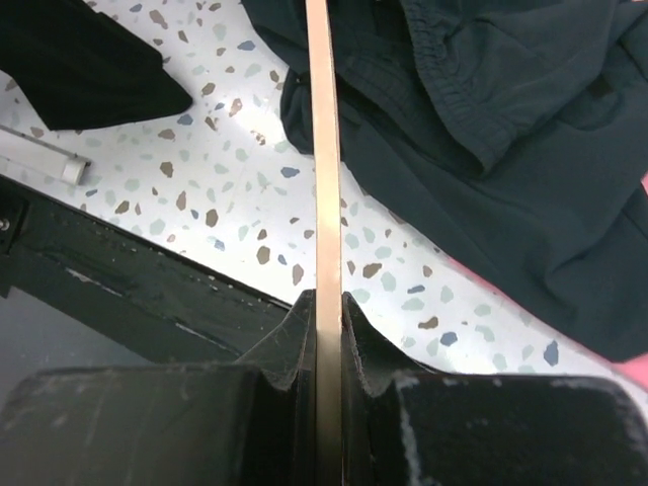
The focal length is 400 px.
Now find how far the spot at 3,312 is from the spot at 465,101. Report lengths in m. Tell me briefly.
About 0.559 metres.
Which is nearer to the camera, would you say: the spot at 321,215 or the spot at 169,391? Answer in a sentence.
I'd say the spot at 169,391.
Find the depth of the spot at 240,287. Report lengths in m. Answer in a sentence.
I'd estimate 0.413 metres.
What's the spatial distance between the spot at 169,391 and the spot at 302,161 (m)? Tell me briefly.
Looks like 0.385 metres.
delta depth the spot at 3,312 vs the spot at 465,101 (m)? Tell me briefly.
0.142 metres behind.
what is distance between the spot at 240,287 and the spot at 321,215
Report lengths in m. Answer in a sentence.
That's roughly 0.318 metres.
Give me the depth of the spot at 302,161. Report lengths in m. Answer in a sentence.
It's about 0.404 metres away.
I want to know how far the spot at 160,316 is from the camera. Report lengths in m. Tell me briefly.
Estimated at 0.424 metres.
